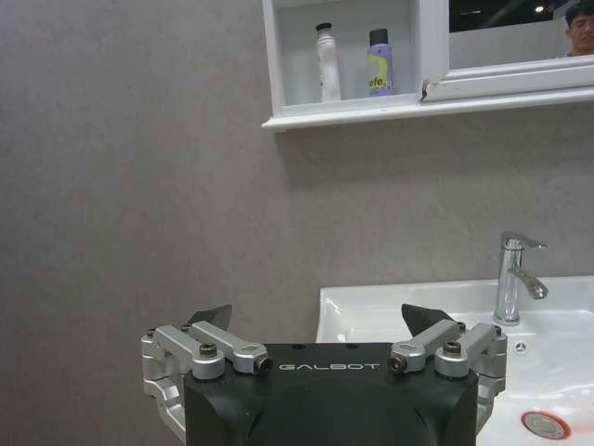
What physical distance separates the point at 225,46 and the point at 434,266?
0.67 meters

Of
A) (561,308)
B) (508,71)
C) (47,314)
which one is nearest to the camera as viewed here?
(508,71)

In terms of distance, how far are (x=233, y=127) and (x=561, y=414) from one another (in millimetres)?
867

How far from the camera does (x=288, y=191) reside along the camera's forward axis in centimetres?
83.7

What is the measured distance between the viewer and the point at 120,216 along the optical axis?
35.32 inches

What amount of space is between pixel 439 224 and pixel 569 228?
27.7 centimetres

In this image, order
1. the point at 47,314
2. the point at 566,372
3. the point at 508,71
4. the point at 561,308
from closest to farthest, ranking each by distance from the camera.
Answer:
the point at 508,71 < the point at 566,372 < the point at 561,308 < the point at 47,314

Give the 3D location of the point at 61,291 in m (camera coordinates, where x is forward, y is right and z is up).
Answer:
(0.962, -0.629, -0.169)

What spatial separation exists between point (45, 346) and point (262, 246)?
2.282 ft

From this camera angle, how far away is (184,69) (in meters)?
0.81

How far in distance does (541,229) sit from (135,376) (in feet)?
3.53

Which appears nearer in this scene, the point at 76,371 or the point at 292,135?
the point at 292,135

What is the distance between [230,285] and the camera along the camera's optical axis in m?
0.90

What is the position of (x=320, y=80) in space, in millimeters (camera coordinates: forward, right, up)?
(721, 44, 291)

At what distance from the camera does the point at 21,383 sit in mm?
1048

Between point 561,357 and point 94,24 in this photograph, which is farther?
point 94,24

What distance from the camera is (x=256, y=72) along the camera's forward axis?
2.595 ft

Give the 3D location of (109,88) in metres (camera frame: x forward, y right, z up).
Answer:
(0.833, -0.435, 0.318)

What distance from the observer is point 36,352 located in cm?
101.6

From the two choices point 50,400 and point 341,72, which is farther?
point 50,400

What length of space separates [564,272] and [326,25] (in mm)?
739

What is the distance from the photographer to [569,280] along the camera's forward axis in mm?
795

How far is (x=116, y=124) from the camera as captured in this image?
2.785 ft
